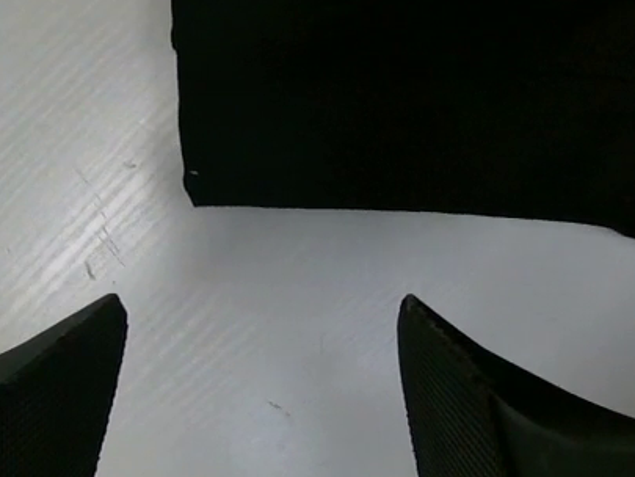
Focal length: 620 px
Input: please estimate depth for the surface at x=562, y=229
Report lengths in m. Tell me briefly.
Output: In camera coordinates, the surface at x=562, y=229 has a depth of 0.285 metres.
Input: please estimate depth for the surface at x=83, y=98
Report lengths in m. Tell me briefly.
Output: In camera coordinates, the surface at x=83, y=98 has a depth of 0.247 metres.
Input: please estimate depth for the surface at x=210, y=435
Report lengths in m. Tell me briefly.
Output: In camera coordinates, the surface at x=210, y=435 has a depth of 0.282 metres.
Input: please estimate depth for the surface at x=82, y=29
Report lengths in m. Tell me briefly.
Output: In camera coordinates, the surface at x=82, y=29 has a depth of 0.242 metres.
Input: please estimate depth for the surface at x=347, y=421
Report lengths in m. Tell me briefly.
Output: In camera coordinates, the surface at x=347, y=421 has a depth of 0.289 metres.
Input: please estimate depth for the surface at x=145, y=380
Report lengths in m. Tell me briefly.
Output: In camera coordinates, the surface at x=145, y=380 has a depth of 0.274 metres.
